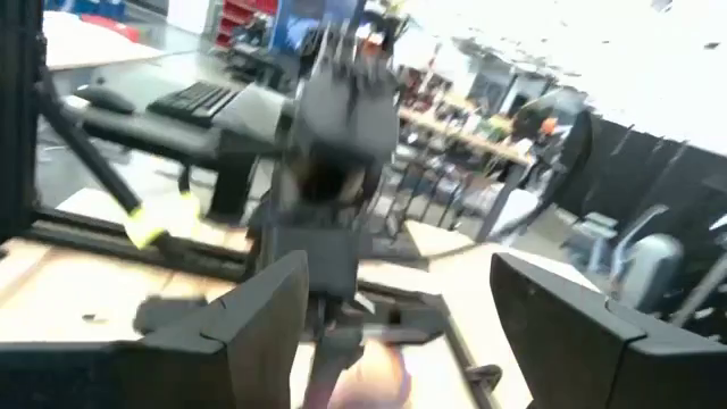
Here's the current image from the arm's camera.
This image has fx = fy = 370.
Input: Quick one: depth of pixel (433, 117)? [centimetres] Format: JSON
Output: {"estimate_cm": 266.2}
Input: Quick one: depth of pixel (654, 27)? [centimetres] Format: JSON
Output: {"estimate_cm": 373.9}
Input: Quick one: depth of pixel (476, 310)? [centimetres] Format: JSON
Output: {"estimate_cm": 85.0}
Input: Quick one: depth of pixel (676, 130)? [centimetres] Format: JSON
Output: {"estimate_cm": 377.5}
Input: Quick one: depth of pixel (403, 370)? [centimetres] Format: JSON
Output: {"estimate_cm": 58.4}
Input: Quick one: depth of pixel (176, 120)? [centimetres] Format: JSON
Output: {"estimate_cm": 92.8}
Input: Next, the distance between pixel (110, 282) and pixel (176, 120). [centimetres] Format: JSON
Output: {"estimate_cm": 53.1}
